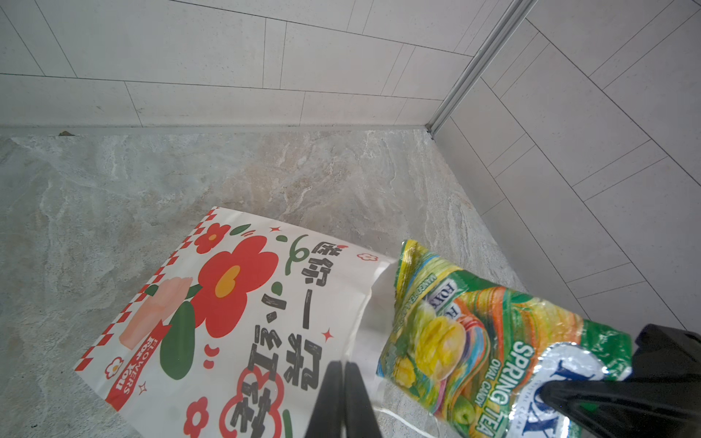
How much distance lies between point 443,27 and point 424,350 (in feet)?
2.105

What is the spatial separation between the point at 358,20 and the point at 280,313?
1.741 ft

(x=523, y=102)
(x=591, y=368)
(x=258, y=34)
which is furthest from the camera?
(x=523, y=102)

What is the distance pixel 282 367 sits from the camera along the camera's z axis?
0.150 metres

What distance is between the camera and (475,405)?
0.541 feet

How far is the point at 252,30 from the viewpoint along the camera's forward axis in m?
0.422

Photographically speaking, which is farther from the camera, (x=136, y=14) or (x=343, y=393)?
(x=136, y=14)

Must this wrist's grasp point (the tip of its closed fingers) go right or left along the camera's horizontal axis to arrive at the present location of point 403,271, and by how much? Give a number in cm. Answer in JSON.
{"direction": "right", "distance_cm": 5.6}

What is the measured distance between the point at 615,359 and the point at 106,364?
337mm

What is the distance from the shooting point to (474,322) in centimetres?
17.5

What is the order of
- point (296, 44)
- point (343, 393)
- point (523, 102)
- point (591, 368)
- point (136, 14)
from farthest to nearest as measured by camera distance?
point (523, 102)
point (296, 44)
point (136, 14)
point (591, 368)
point (343, 393)

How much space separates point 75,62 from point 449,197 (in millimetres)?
769

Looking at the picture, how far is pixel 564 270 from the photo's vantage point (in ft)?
1.873

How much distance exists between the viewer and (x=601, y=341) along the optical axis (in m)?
0.149

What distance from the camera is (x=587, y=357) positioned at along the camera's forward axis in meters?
0.148

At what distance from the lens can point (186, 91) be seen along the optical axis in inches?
18.29

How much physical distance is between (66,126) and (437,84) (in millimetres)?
812

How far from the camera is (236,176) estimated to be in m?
0.480

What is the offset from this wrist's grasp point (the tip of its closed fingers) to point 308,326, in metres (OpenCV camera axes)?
(-0.020, 0.007, 0.065)

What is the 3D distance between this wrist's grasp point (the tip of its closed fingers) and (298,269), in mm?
97

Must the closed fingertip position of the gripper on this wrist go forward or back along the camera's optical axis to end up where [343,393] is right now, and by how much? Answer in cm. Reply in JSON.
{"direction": "back", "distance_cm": 1.8}

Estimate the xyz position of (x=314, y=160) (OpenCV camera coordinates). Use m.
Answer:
(-0.061, -0.151, 0.561)

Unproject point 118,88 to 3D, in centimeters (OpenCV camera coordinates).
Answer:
(-38.3, -23.3, 42.2)

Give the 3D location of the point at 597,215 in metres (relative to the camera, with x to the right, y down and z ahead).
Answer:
(0.537, -0.033, 0.508)

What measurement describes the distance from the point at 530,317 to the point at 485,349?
3.6 centimetres

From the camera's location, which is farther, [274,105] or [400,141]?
[400,141]

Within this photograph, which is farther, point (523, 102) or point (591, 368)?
point (523, 102)
